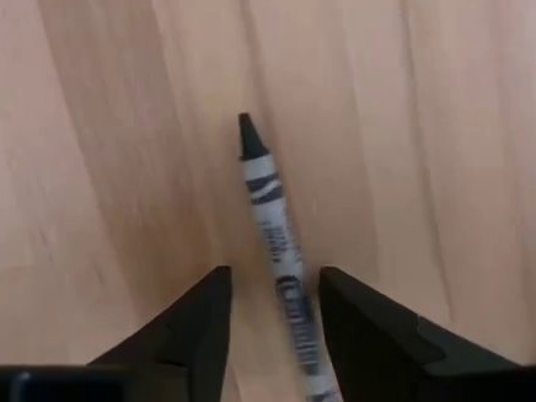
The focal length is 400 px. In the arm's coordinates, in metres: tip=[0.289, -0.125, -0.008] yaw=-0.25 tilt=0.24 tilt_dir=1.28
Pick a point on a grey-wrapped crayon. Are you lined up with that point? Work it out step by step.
Grey-wrapped crayon: at (277, 229)
Spot straight below the gripper: (280, 279)
Gap right in the picture ≈ -0.002 m
Gap up in the picture ≈ 0.015 m
Picture right, in the arm's axes = (cos(yaw), sin(yaw)) = (cos(-0.25), sin(-0.25)) = (0.969, -0.247)
Picture up, in the arm's axes = (-sin(yaw), cos(yaw)) = (0.247, 0.969)
Move = gap right × picture right + gap up × picture up = -0.002 × (0.969, -0.247) + 0.015 × (0.247, 0.969) = (0.002, 0.015) m
Target = tip + move = (0.289, -0.125) + (0.002, 0.015) = (0.291, -0.110) m
Distance to move = √(0.002² + 0.015²) = 0.015 m
Lined up (within 0.02 m)? 0.015 < 0.02, so yes
